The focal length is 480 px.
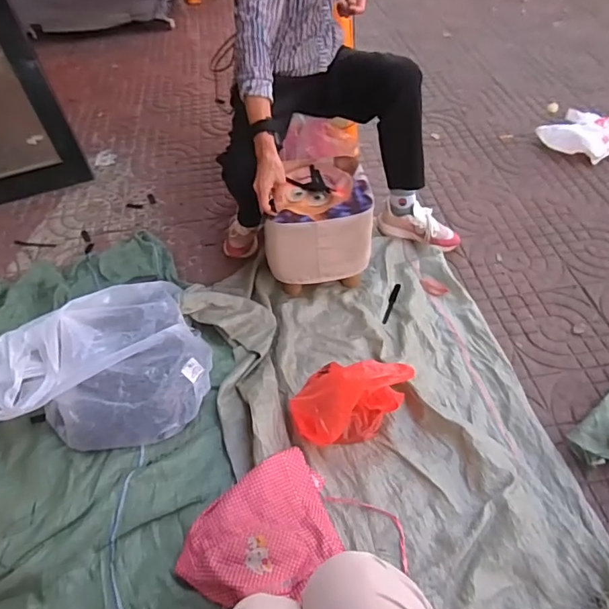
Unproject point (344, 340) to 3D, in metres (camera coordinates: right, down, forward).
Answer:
(0.094, 0.089, 1.120)

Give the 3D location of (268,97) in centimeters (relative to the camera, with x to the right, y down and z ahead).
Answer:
(-7.2, -41.0, 99.6)

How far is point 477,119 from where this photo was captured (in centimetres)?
169.7

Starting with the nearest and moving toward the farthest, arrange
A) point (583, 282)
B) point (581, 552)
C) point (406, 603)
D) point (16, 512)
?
point (406, 603) → point (581, 552) → point (16, 512) → point (583, 282)

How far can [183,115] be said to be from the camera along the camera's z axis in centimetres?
185.6

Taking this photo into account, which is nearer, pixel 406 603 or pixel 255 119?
pixel 406 603

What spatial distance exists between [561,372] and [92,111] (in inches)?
73.50

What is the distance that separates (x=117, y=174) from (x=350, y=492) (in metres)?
1.296

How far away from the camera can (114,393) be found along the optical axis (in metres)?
0.936

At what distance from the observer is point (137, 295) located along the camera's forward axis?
3.452 ft

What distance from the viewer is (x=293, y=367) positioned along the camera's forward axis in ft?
3.506

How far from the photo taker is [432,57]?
6.649 ft

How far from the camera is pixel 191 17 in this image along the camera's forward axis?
2.508 m

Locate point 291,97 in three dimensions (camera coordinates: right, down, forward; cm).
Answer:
(-3.0, -49.3, 119.7)

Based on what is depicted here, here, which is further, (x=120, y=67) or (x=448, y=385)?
(x=120, y=67)

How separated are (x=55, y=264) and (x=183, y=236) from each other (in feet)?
1.156

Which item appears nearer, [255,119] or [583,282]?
[255,119]

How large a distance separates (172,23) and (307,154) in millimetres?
1604

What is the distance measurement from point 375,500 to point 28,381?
2.307ft

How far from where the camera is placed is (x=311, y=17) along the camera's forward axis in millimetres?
1129

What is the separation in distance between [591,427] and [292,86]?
0.991 metres

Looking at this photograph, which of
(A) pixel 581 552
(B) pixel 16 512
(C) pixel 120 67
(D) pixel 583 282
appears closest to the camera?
(A) pixel 581 552

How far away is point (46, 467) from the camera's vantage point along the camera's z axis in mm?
937
